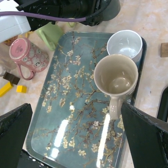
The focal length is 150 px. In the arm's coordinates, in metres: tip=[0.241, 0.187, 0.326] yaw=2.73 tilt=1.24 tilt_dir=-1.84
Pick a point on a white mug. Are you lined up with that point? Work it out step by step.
White mug: at (125, 43)
Going straight down, the gripper lands at: (118, 127)
Gap right in the image ~ 0.043 m
Gap up in the image ~ 0.223 m
Image right, in the arm's axes = (cos(yaw), sin(yaw)) = (cos(2.73), sin(2.73)) = (-0.916, 0.400)
Image up, in the arm's axes = (-sin(yaw), cos(yaw)) = (-0.400, -0.916)
Move = gap right * image right + gap up * image up = 0.043 * (-0.916, 0.400) + 0.223 * (-0.400, -0.916) = (-0.129, -0.187) m
Target = tip + move = (0.241, 0.187) + (-0.129, -0.187) = (0.112, 0.000) m
Length of the move = sqrt((-0.129)**2 + (-0.187)**2) = 0.227 m
Lined up (within 0.02 m)? 0.227 >= 0.02, so no
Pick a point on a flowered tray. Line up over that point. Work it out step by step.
Flowered tray: at (71, 105)
Going straight down, the gripper lands at: (118, 127)
Gap right in the image ~ -0.141 m
Gap up in the image ~ 0.070 m
Image right, in the arm's axes = (cos(yaw), sin(yaw)) = (cos(2.73), sin(2.73)) = (-0.916, 0.400)
Image up, in the arm's axes = (-sin(yaw), cos(yaw)) = (-0.400, -0.916)
Move = gap right * image right + gap up * image up = -0.141 * (-0.916, 0.400) + 0.070 * (-0.400, -0.916) = (0.101, -0.121) m
Target = tip + move = (0.241, 0.187) + (0.101, -0.121) = (0.342, 0.066) m
Length of the move = sqrt(0.101**2 + (-0.121)**2) = 0.158 m
Already lined up (within 0.02 m)? 0.158 >= 0.02, so no
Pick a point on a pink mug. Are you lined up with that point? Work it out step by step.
Pink mug: at (28, 52)
Going straight down, the gripper lands at: (118, 127)
Gap right in the image ~ -0.246 m
Gap up in the image ~ 0.224 m
Image right, in the arm's axes = (cos(yaw), sin(yaw)) = (cos(2.73), sin(2.73)) = (-0.916, 0.400)
Image up, in the arm's axes = (-sin(yaw), cos(yaw)) = (-0.400, -0.916)
Move = gap right * image right + gap up * image up = -0.246 * (-0.916, 0.400) + 0.224 * (-0.400, -0.916) = (0.136, -0.304) m
Target = tip + move = (0.241, 0.187) + (0.136, -0.304) = (0.377, -0.117) m
Length of the move = sqrt(0.136**2 + (-0.304)**2) = 0.333 m
Lined up (within 0.02 m)? 0.333 >= 0.02, so no
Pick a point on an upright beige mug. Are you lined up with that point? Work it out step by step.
Upright beige mug: at (115, 75)
Going straight down, the gripper lands at: (118, 127)
Gap right in the image ~ 0.009 m
Gap up in the image ~ 0.138 m
Image right, in the arm's axes = (cos(yaw), sin(yaw)) = (cos(2.73), sin(2.73)) = (-0.916, 0.400)
Image up, in the arm's axes = (-sin(yaw), cos(yaw)) = (-0.400, -0.916)
Move = gap right * image right + gap up * image up = 0.009 * (-0.916, 0.400) + 0.138 * (-0.400, -0.916) = (-0.063, -0.123) m
Target = tip + move = (0.241, 0.187) + (-0.063, -0.123) = (0.178, 0.064) m
Length of the move = sqrt((-0.063)**2 + (-0.123)**2) = 0.138 m
Lined up (within 0.02 m)? 0.138 >= 0.02, so no
